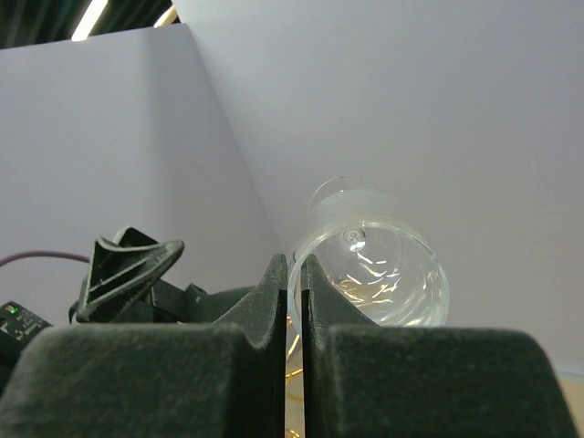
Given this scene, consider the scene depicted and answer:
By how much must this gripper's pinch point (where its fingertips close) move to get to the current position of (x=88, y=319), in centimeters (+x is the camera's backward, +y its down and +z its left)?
(-9.0, 4.9, 14.1)

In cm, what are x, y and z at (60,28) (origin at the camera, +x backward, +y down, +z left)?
(-280.2, -154.5, 188.0)

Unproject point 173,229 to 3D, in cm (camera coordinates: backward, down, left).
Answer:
(-85.0, 1.3, 29.5)

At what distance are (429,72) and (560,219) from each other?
0.312 meters

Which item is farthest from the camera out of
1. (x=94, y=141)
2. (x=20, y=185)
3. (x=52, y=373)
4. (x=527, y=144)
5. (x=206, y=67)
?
(x=206, y=67)

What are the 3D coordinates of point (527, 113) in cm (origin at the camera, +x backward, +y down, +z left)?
(-52.0, -16.2, -33.8)

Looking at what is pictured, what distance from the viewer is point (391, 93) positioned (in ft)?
2.104

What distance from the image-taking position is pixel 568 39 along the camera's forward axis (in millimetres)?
457

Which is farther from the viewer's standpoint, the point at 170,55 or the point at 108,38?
the point at 170,55

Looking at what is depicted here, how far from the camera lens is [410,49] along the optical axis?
0.589 meters

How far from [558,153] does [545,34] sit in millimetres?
165

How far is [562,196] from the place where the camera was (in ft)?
1.762

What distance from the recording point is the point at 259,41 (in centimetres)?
78.2

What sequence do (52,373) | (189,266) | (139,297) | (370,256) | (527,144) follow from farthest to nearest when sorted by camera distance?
(189,266)
(527,144)
(139,297)
(370,256)
(52,373)

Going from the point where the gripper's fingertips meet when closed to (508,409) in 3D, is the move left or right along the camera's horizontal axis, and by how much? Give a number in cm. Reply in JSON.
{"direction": "right", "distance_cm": 1.9}

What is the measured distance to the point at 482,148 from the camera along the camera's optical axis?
582mm

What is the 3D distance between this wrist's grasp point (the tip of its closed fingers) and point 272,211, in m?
0.869

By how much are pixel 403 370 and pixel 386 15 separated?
2.218ft

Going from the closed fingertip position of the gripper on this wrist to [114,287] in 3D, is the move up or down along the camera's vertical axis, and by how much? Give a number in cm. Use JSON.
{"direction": "down", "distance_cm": 3.2}

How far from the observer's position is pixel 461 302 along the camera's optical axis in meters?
0.736

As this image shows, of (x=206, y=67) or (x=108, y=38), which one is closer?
(x=108, y=38)

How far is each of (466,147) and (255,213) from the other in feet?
1.925

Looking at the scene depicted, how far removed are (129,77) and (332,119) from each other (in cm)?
48.0

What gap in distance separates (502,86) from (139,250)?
543 millimetres

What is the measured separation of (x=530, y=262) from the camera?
2.000 feet

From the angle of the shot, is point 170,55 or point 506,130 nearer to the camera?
point 506,130

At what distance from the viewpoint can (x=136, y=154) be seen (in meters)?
0.812
